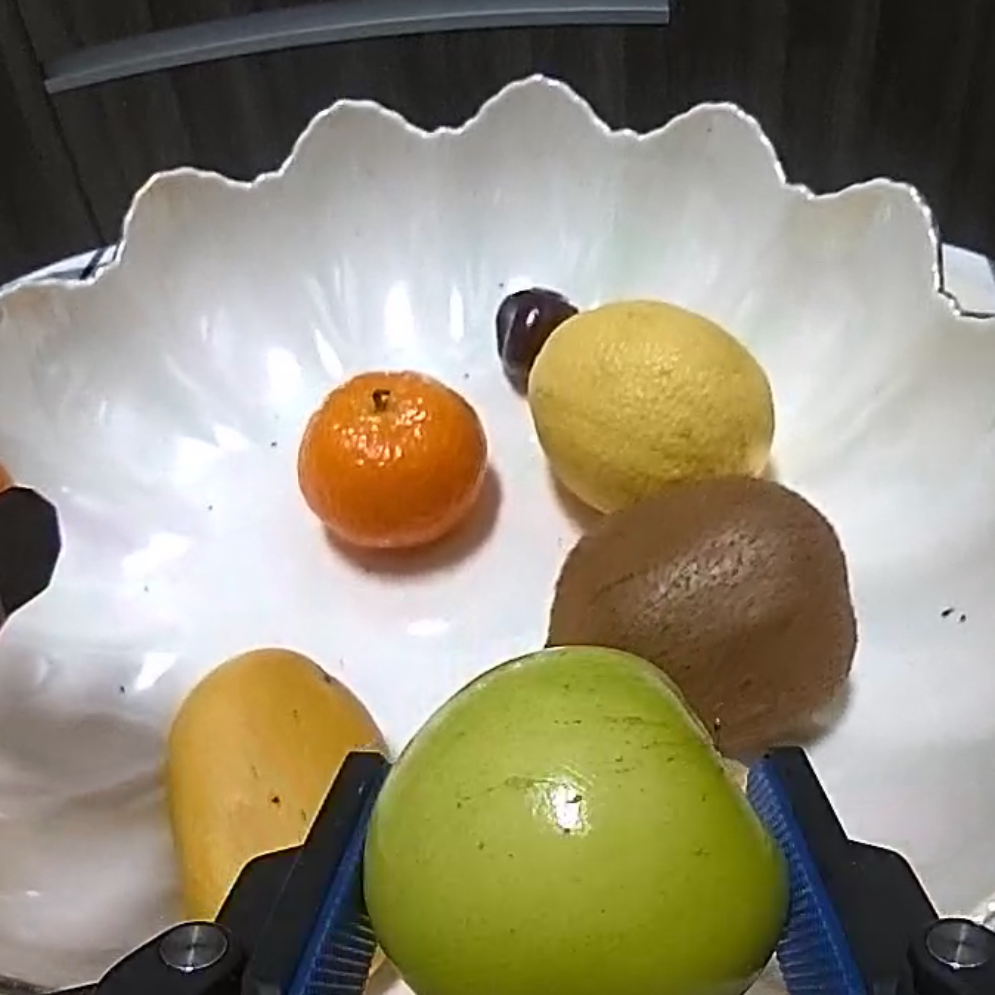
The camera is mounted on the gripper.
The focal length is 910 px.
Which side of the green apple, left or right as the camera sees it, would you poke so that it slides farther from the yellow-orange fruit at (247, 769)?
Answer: left
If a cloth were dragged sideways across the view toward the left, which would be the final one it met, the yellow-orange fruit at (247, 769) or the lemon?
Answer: the yellow-orange fruit
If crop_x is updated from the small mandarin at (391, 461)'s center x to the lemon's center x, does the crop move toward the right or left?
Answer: right
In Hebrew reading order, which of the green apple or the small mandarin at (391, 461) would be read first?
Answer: the green apple
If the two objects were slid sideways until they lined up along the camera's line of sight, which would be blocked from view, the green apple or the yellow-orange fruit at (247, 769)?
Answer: the yellow-orange fruit
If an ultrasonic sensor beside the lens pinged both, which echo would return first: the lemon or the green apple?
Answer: the green apple
